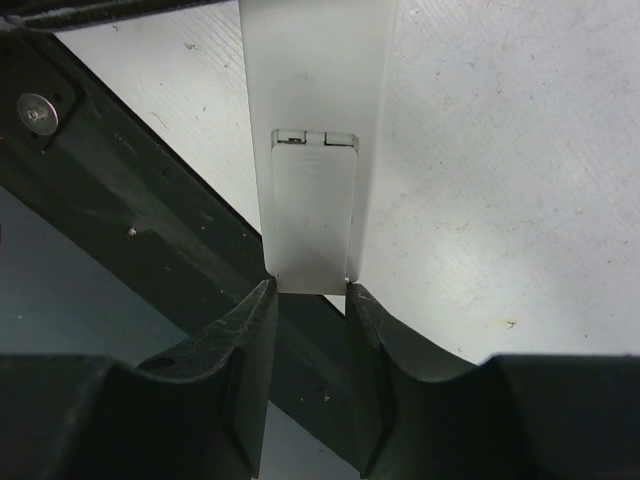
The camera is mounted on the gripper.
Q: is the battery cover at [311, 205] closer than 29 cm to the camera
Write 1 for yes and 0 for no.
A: 1
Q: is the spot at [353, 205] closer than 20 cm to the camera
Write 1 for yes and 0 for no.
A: 1
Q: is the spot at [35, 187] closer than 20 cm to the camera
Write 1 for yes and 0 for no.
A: 0
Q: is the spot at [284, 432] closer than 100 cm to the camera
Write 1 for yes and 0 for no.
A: 1
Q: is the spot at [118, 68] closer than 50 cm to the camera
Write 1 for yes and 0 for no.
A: 1
